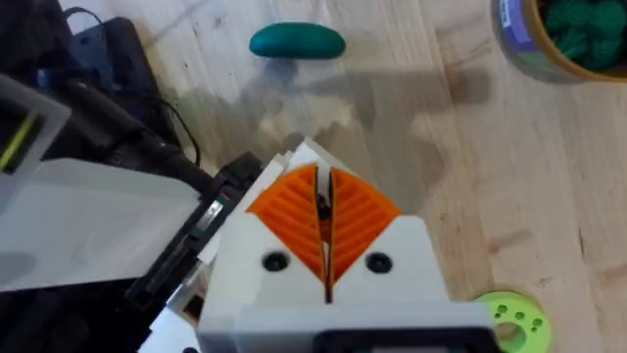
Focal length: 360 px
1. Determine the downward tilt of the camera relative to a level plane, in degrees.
around 75 deg
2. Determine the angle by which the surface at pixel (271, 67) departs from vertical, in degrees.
around 90 deg
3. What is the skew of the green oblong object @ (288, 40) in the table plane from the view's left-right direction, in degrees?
around 0 deg
